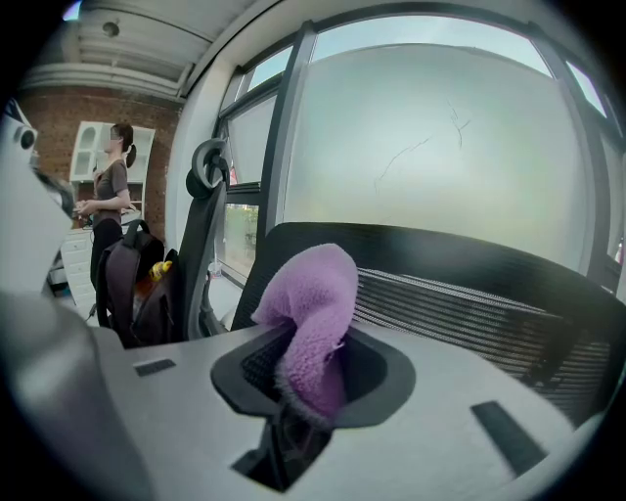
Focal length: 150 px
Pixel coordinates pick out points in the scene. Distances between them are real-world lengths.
I want to know how far the point at <269, 156> is from the point at <352, 143>.

The distance of the point at <269, 156> from the point at <352, 143> is about 43.5 centimeters.

Is it the case that the point at <189, 317> lies farther from the camera than the point at <326, 133>? Yes or no?

no

Is the point at <352, 143> at less than 100 centimeters from the camera? Yes or no?

yes

